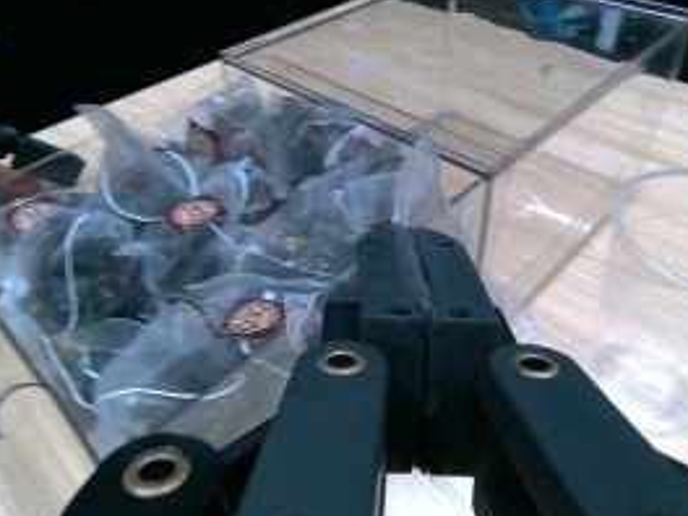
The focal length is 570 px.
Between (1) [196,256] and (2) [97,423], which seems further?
(1) [196,256]

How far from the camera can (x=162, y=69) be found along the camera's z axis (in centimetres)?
120.4

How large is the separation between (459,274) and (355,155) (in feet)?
0.465

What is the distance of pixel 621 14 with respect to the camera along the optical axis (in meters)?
0.302

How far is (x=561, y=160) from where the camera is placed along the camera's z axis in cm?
23.4

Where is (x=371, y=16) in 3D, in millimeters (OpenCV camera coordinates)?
(16, -143, 333)

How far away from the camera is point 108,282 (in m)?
0.211

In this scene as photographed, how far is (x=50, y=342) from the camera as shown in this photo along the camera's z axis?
19.9cm

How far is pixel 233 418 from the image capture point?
0.163 metres

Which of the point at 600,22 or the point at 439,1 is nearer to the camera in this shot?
the point at 600,22

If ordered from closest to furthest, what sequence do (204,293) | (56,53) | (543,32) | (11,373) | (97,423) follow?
(97,423) → (204,293) → (11,373) → (543,32) → (56,53)

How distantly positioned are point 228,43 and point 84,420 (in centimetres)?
126.6

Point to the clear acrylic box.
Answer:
(486, 22)

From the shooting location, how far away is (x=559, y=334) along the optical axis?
10.91 inches

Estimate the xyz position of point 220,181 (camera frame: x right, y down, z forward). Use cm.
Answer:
(-4.8, -3.0, 22.4)

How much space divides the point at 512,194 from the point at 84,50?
3.577ft

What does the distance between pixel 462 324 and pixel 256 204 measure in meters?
0.158

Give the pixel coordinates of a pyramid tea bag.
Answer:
(420, 183)

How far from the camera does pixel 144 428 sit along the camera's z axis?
0.161 m
